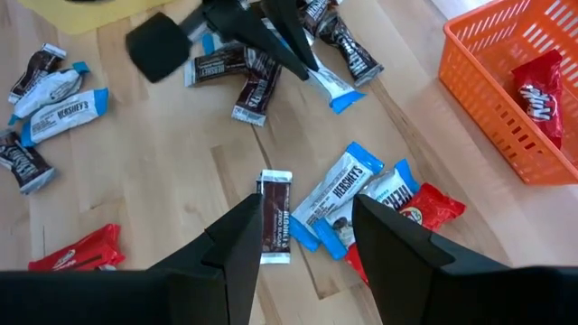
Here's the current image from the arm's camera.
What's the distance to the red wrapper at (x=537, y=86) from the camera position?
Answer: 9.4 in
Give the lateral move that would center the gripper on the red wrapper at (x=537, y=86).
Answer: right: 7.7 in
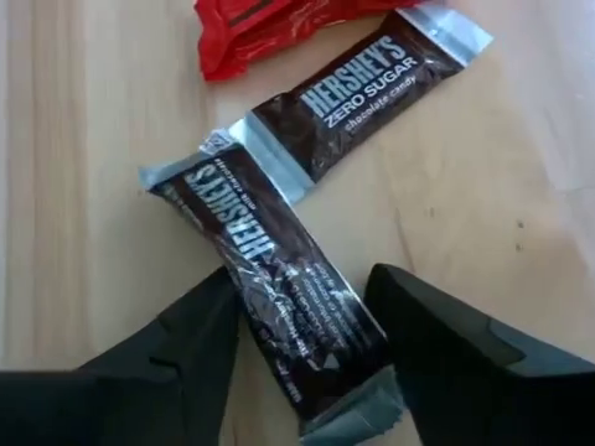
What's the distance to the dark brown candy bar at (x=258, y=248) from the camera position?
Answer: 3.3 in
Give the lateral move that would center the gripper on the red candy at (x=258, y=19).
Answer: left: 0.7 in
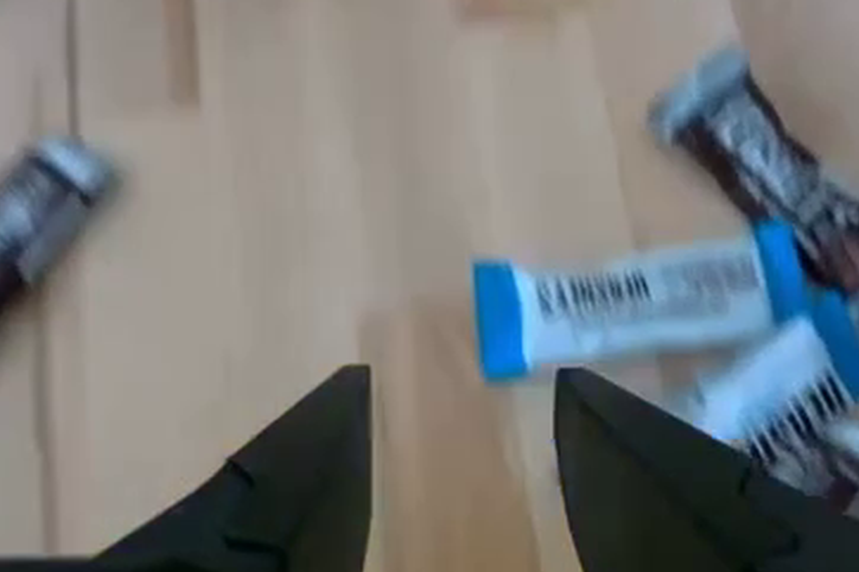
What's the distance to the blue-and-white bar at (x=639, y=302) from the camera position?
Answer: 8.4 in
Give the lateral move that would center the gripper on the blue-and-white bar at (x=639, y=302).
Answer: right: 2.2 in
